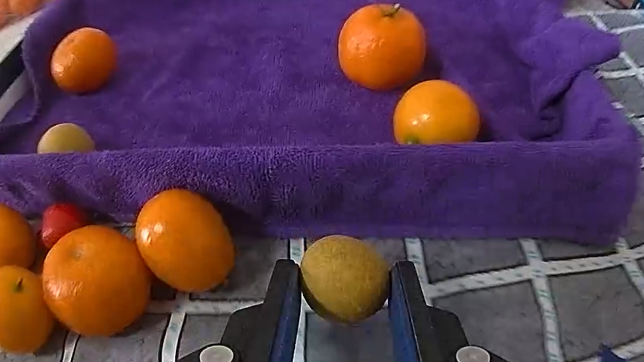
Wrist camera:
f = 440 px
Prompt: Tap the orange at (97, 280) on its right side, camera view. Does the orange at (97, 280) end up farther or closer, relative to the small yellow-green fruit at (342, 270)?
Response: Farther.

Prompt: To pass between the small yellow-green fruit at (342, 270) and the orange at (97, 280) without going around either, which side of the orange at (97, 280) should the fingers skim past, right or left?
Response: Right.

